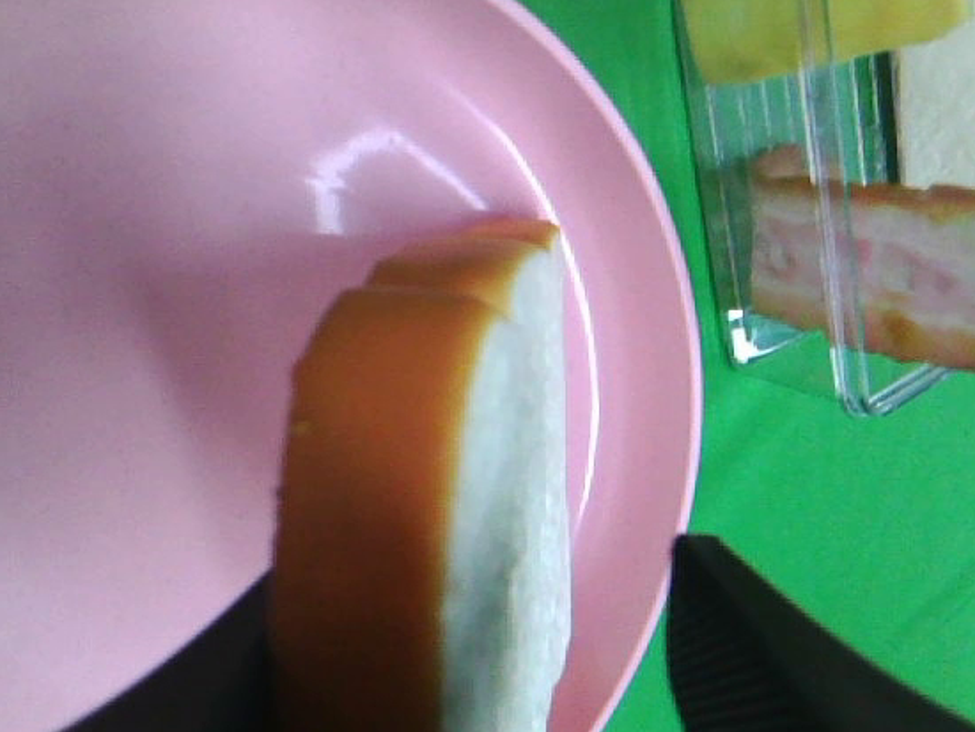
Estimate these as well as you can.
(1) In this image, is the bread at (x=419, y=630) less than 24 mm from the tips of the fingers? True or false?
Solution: false
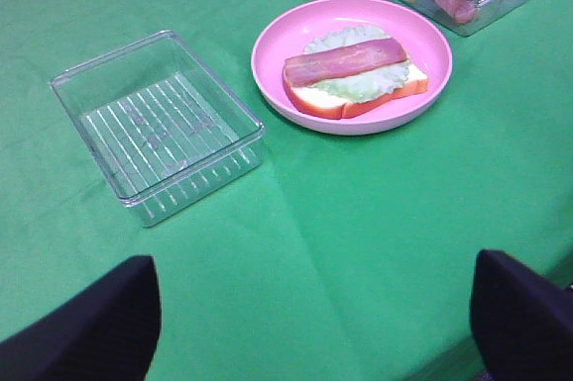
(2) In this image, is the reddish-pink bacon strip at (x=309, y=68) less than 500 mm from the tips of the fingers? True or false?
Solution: true
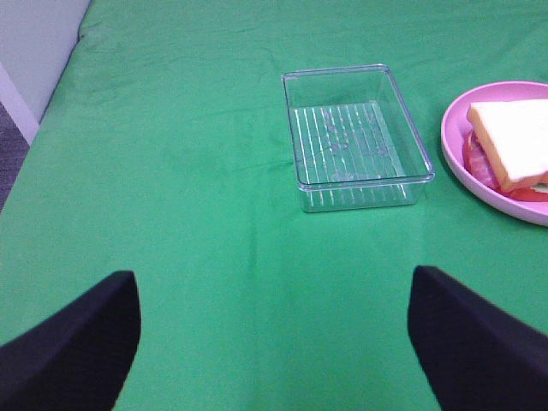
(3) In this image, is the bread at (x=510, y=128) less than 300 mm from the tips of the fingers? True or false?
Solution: false
